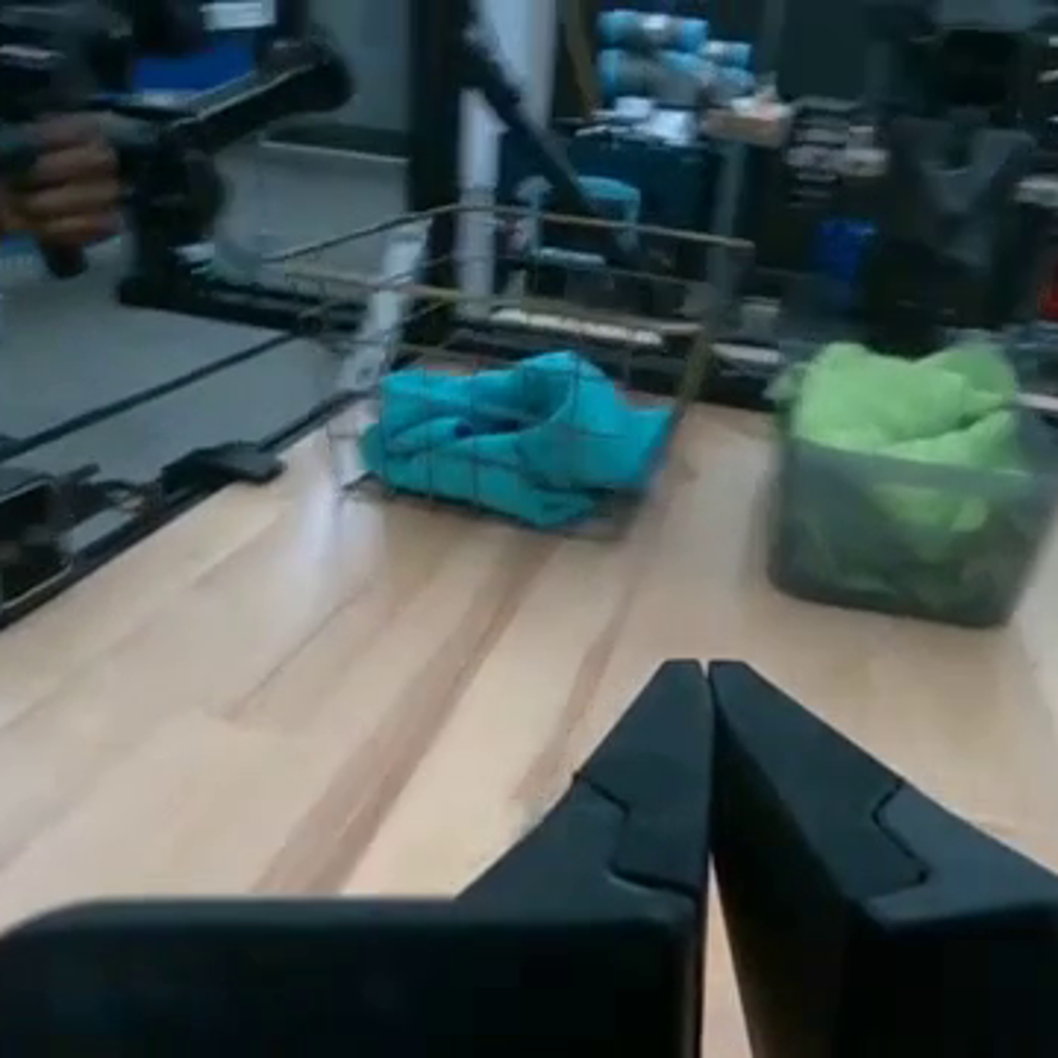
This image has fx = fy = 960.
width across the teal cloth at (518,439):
8.3 cm
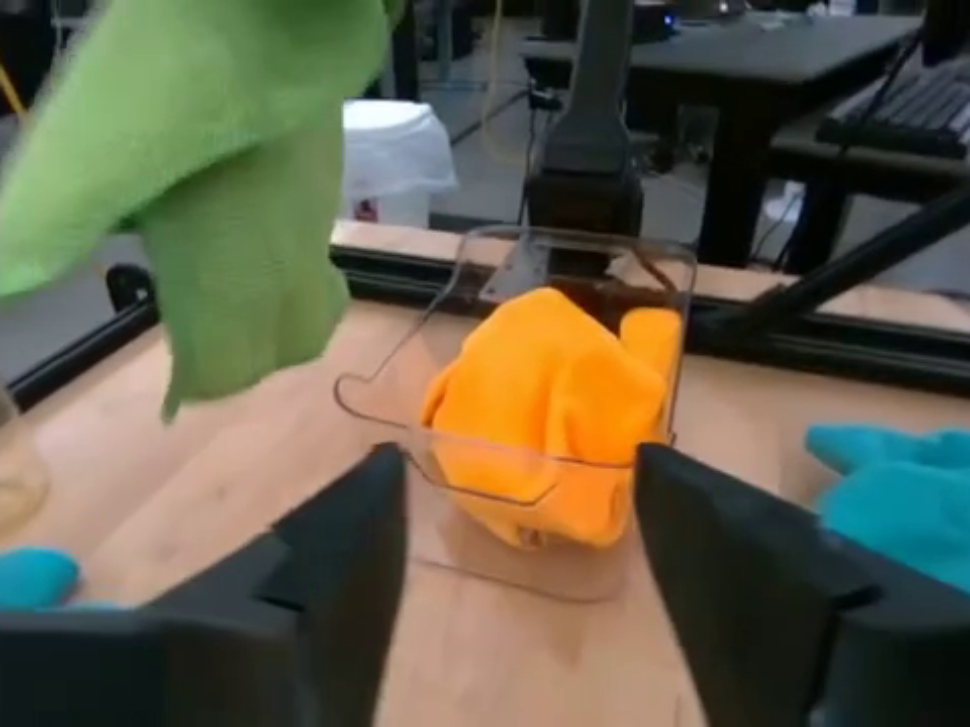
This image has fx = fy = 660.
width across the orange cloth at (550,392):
14.4 cm
